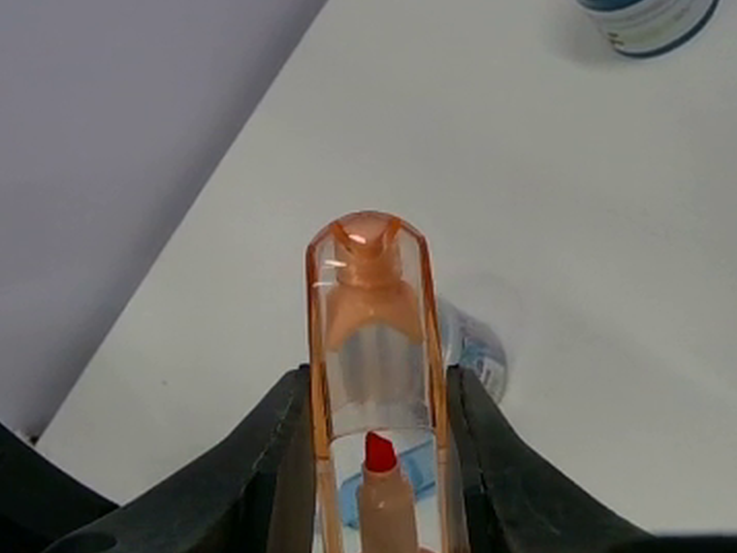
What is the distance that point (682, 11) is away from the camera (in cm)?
38.2

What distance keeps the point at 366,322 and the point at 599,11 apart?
0.308 meters

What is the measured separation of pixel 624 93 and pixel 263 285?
0.860 feet

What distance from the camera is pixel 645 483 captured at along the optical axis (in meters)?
0.326

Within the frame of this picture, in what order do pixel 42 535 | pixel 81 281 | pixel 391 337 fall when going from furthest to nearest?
pixel 81 281
pixel 42 535
pixel 391 337

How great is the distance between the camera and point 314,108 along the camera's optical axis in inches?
23.13

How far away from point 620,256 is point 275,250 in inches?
9.97

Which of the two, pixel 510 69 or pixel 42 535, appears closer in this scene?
pixel 42 535

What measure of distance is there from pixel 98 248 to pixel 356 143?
239 millimetres

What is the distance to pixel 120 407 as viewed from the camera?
60.3 cm

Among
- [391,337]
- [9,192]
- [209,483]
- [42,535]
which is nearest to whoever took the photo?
[209,483]

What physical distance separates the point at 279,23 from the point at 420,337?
55.8 centimetres

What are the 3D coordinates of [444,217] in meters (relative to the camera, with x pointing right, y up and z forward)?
(0.044, 0.033, 0.460)

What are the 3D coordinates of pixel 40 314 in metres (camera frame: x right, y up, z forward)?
(-0.254, -0.030, 0.645)

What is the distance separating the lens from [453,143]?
1.575ft

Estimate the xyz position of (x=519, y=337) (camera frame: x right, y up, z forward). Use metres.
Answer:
(0.074, -0.030, 0.396)

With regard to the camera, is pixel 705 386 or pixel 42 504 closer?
pixel 42 504

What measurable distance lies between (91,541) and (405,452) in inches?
3.19

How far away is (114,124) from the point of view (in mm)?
615

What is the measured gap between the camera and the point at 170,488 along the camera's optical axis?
9.5 centimetres

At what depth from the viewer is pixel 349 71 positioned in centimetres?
57.9

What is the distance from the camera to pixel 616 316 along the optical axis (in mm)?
365

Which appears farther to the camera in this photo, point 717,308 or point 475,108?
point 475,108
